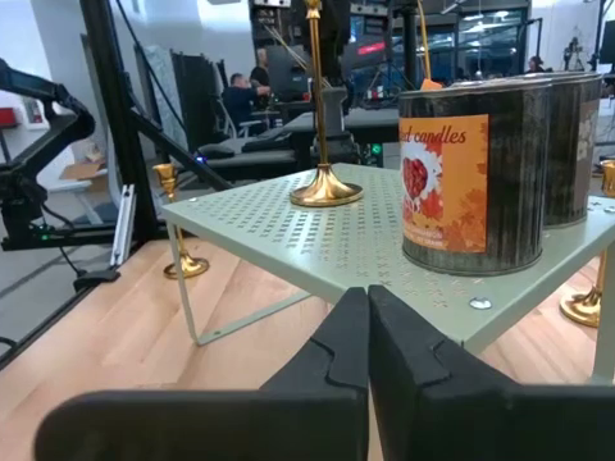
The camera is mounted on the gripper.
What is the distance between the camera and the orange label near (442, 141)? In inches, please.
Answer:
7.5 in.
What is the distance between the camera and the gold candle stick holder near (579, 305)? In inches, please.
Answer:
17.3 in.
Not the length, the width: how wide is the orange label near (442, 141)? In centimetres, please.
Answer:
4.2 cm.
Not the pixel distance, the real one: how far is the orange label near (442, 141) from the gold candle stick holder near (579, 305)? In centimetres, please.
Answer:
34.6 cm.
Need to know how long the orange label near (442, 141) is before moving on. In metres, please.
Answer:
0.063 m.
